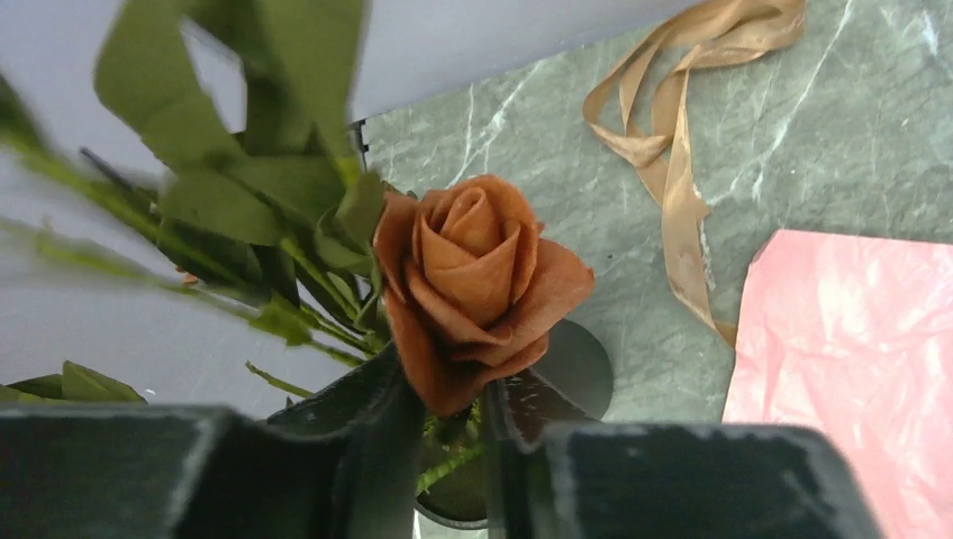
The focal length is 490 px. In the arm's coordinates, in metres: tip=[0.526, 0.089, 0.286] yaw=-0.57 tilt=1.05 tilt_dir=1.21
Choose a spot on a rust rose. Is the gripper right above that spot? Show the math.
Rust rose: pixel (488, 283)
Spot straight below the gripper: (578, 333)
Offset right in the image ≈ 0.025 m, after correcting for the viewing angle (in raw pixels, the point is left of the landing spot)
Offset up in the image ≈ 0.009 m
Image right, in the arm's axes = (cos(yaw), sin(yaw)) = (cos(-0.57), sin(-0.57)) = (0.842, -0.540)
Image up, in the arm's axes = (-sin(yaw), cos(yaw)) = (0.540, 0.842)
Move = offset right × image right + offset up × image up = 0.025 × (0.842, -0.540) + 0.009 × (0.540, 0.842) = (0.026, -0.006) m
Goal = tip + move = (0.526, 0.089) + (0.026, -0.006) = (0.552, 0.083) m
Length of the move = √(0.026² + (-0.006)²) = 0.027 m
Lined up (within 0.02 m)? 0.027 ≥ 0.02, so no
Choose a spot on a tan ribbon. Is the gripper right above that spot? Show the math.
Tan ribbon: pixel (736, 28)
Spot straight below the gripper: (578, 333)
Offset right in the image ≈ 0.123 m
Offset up in the image ≈ 0.226 m
Image right, in the arm's axes = (cos(yaw), sin(yaw)) = (cos(-0.57), sin(-0.57)) = (0.842, -0.540)
Image up, in the arm's axes = (-sin(yaw), cos(yaw)) = (0.540, 0.842)
Move = offset right × image right + offset up × image up = 0.123 × (0.842, -0.540) + 0.226 × (0.540, 0.842) = (0.226, 0.124) m
Goal = tip + move = (0.526, 0.089) + (0.226, 0.124) = (0.752, 0.213) m
Length of the move = √(0.226² + 0.124²) = 0.258 m
Lined up (within 0.02 m)? 0.258 ≥ 0.02, so no
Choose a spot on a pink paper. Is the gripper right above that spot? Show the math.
Pink paper: pixel (845, 326)
Spot straight below the gripper: (578, 333)
Offset right in the image ≈ 0.179 m
Offset up in the image ≈ 0.006 m
Image right, in the arm's axes = (cos(yaw), sin(yaw)) = (cos(-0.57), sin(-0.57)) = (0.842, -0.540)
Image up, in the arm's axes = (-sin(yaw), cos(yaw)) = (0.540, 0.842)
Move = offset right × image right + offset up × image up = 0.179 × (0.842, -0.540) + 0.006 × (0.540, 0.842) = (0.154, -0.092) m
Goal = tip + move = (0.526, 0.089) + (0.154, -0.092) = (0.680, -0.003) m
Length of the move = √(0.154² + (-0.092)²) = 0.179 m
Lined up (within 0.02 m)? 0.179 ≥ 0.02, so no
